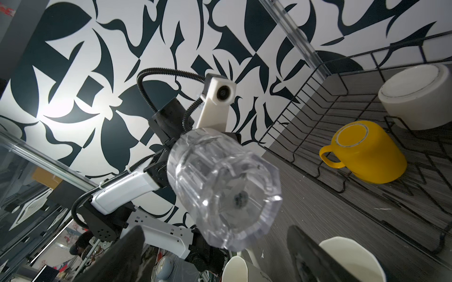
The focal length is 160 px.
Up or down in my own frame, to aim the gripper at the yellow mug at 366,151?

Shift down.

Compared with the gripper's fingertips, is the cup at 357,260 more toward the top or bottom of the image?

The cup at 357,260 is closer to the bottom edge than the gripper's fingertips.

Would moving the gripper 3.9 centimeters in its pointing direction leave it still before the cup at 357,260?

yes

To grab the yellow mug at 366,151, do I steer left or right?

Going by the photo, right.

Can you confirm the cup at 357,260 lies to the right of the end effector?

yes

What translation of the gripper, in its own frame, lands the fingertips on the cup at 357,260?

Move the gripper 199 millimeters to the right, 154 millimeters down and 71 millimeters forward.

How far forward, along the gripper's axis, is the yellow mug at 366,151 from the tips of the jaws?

It's 171 millimeters.

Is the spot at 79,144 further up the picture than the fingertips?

Yes.

